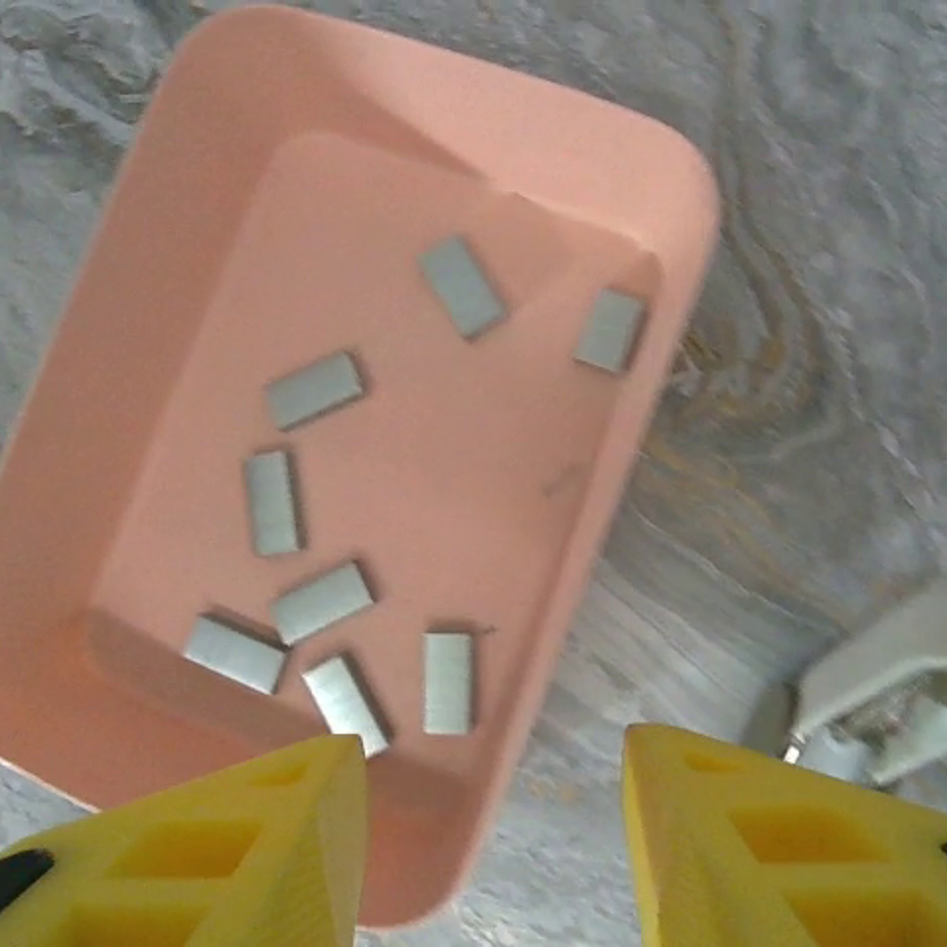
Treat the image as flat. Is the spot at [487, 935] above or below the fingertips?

The spot at [487, 935] appears below the fingertips in the image.

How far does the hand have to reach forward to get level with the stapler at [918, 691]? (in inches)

Still 1.4 in.

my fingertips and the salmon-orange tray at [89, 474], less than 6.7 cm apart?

No.

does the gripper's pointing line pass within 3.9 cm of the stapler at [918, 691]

No.

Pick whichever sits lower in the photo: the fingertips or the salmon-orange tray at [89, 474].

The fingertips are lower in the photo.

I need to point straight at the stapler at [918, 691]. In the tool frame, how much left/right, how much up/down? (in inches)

You'd move 3.0 in right and 0.8 in down.

